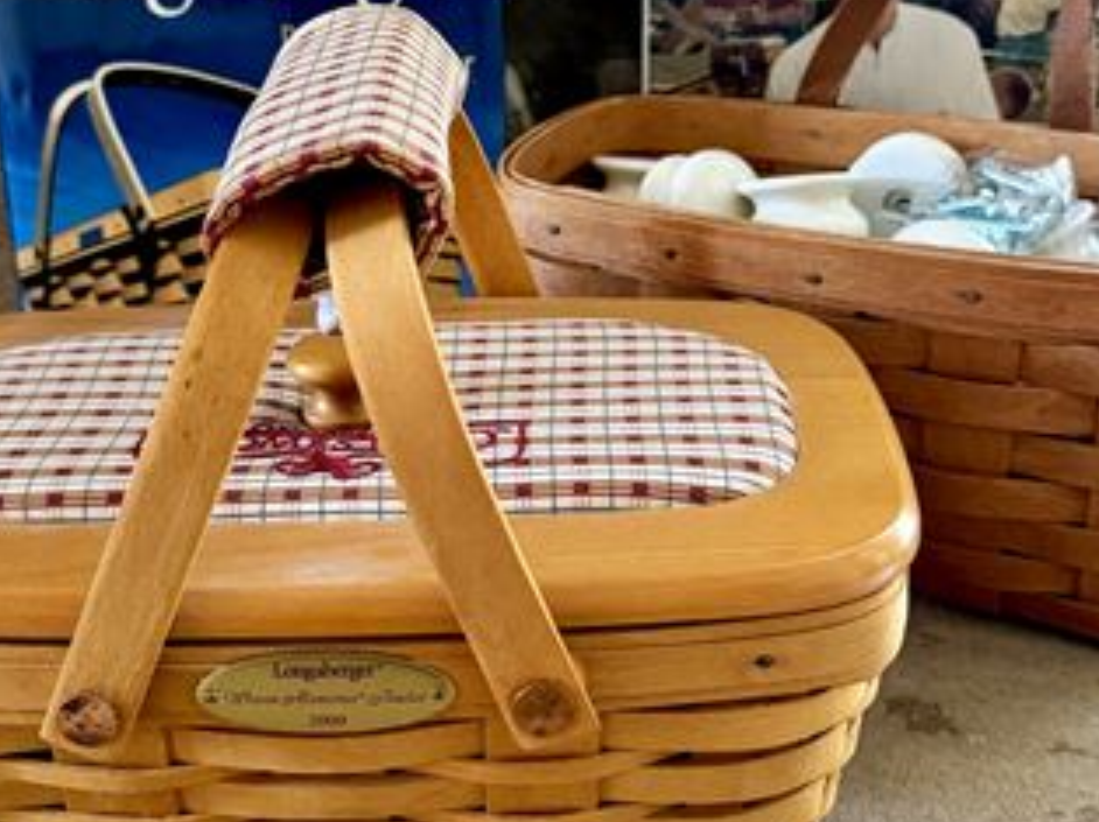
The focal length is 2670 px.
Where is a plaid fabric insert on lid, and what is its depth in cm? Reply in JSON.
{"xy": [295, 470], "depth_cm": 61.0}
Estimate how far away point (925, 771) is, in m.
0.676
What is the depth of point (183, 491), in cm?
55.5
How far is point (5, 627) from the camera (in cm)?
57.3
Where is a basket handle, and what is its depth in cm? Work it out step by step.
Location: (386, 369)
Opposite edges: (113, 760), (379, 26)
Size in the image = √((379 − 113)² + (760 − 26)²) = 781 px
True size ≈ 16.3 cm
Depth = focal length × true size ÷ size in the image = 2670 × 16.3 ÷ 781 = 55.7 cm
